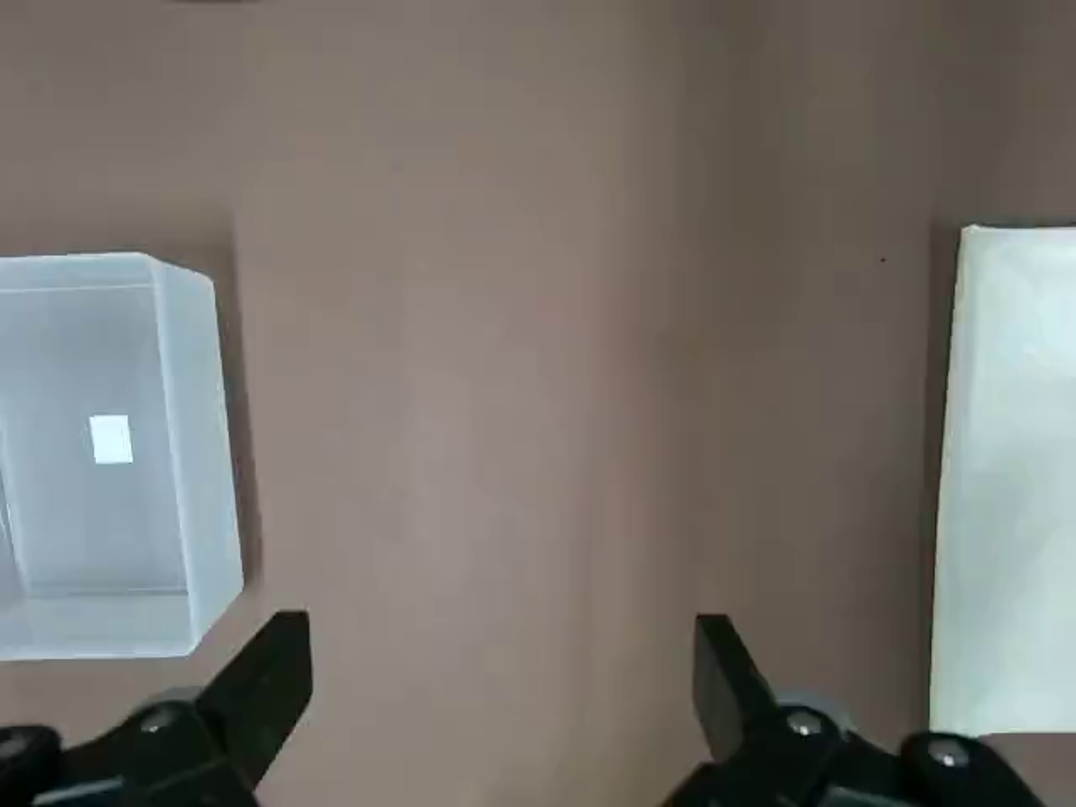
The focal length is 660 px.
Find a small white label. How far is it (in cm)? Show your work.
Pixel: (110, 432)
Opposite edges: (110, 416), (110, 463)
Size in pixels = 463 - 416 = 47 px
True size ≈ 4.5 cm
Distance = focal length · true size / size in pixels = 660 · 4.5 / 47 = 63.2 cm
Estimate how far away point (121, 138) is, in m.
0.579
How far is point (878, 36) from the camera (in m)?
0.550
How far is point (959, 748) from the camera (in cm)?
8.8
